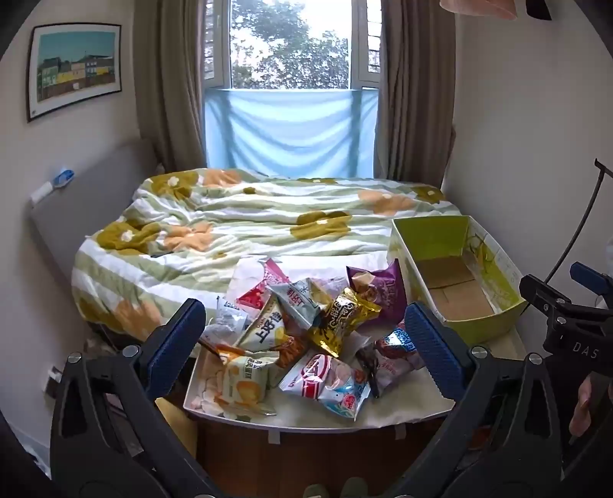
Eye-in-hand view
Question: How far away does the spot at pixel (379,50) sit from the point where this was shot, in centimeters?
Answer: 107.0

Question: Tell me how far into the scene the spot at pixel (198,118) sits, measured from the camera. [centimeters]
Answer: 134.4

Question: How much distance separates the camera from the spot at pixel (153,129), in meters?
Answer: 1.309

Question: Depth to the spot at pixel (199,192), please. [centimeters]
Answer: 126.9

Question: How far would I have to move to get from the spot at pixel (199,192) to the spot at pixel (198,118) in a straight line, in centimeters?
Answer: 56.0

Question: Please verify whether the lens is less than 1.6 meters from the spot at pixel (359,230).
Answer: Yes

